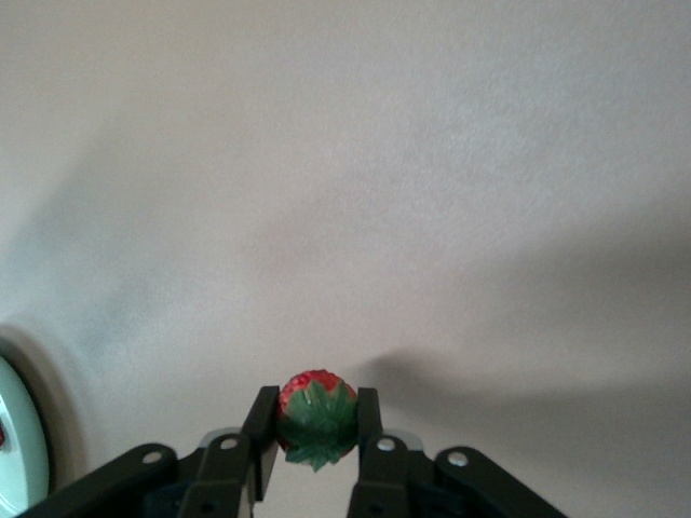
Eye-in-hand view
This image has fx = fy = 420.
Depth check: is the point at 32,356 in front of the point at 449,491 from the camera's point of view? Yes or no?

no

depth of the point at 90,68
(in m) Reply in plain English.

In camera coordinates, the point at 90,68 has a depth of 0.253 m.

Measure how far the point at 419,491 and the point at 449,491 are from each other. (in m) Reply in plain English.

distance from the point at 419,491 to the point at 449,491 is roughly 0.008 m

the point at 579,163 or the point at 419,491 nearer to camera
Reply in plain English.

Measured from the camera, the closer of the point at 579,163 and the point at 419,491 is the point at 419,491.

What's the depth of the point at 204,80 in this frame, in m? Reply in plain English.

The point at 204,80 has a depth from the camera of 0.211 m.

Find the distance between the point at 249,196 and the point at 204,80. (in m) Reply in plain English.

The point at 204,80 lies at a distance from the point at 249,196 of about 0.065 m.

